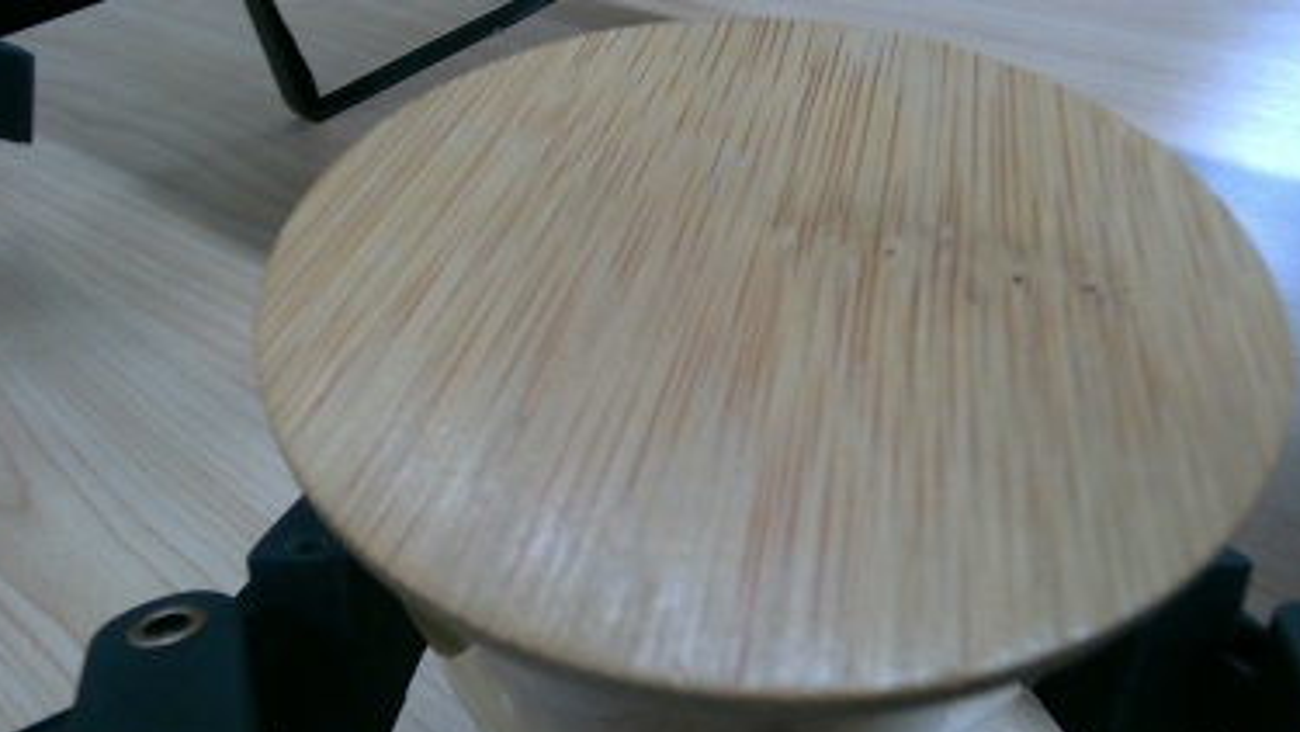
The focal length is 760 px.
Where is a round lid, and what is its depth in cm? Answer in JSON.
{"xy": [771, 331], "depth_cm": 6.1}
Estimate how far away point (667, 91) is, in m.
0.084
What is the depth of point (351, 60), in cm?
33.2
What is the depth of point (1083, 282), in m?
0.063
